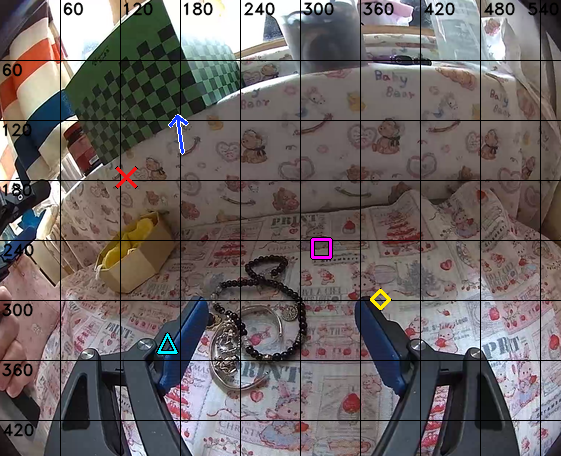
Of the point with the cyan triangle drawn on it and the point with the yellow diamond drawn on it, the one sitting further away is the point with the yellow diamond drawn on it.
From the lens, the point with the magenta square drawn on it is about 204 mm away.
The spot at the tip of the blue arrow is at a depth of 172 mm.
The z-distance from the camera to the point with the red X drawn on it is 252 mm.
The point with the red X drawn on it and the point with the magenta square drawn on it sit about 271 mm from each other.
